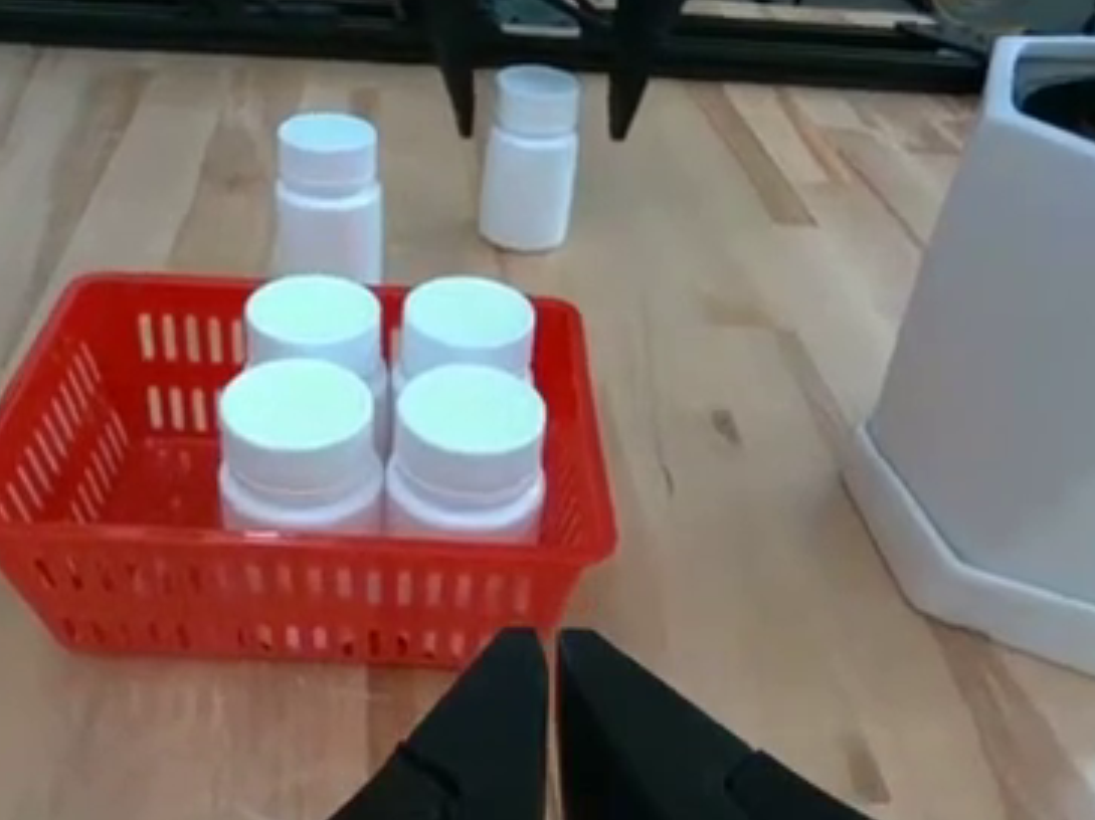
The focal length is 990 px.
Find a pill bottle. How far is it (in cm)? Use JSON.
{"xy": [466, 462], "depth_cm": 22.4}
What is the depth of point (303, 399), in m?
0.231
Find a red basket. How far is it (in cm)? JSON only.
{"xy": [82, 501], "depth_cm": 28.0}
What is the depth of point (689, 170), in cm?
52.3
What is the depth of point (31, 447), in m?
0.254
